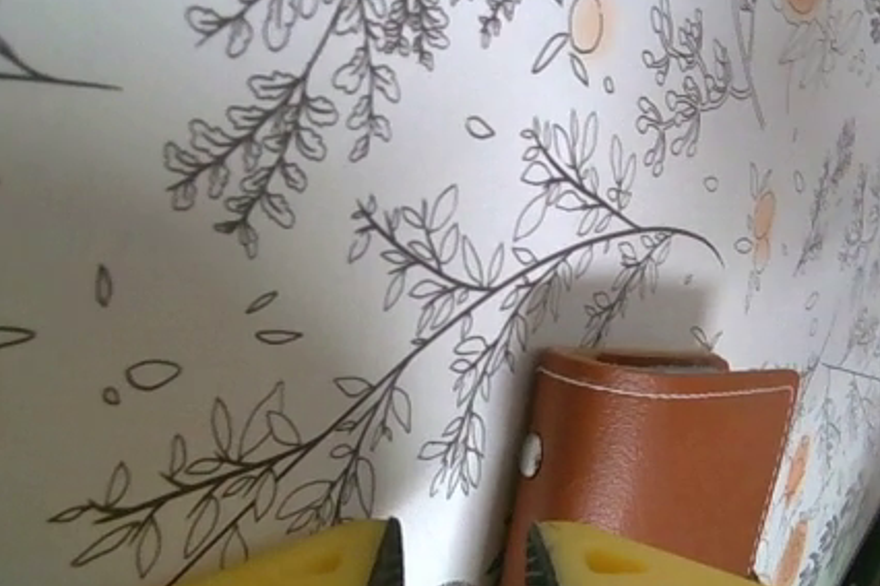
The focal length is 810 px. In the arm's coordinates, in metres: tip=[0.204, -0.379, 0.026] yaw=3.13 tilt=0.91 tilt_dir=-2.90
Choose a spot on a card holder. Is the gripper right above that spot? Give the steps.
Card holder: pixel (670, 448)
Spot straight below the gripper: (388, 522)
Gap right in the image ≈ 0.042 m
Gap up in the image ≈ -0.002 m
Image right, in the arm's axes = (cos(yaw), sin(yaw)) = (cos(3.13), sin(3.13)) = (-1.000, 0.012)
Image up, in the arm's axes = (-sin(yaw), cos(yaw)) = (-0.012, -1.000)
Move = gap right × image right + gap up × image up = 0.042 × (-1.000, 0.012) + (-0.002) × (-0.012, -1.000) = (-0.042, 0.003) m
New position = tip + move = (0.204, -0.379) + (-0.042, 0.003) = (0.162, -0.376) m
Length of the move = √((-0.042)² + 0.003²) = 0.042 m
Lined up (within 0.02 m)? 0.042 ≥ 0.02, so no
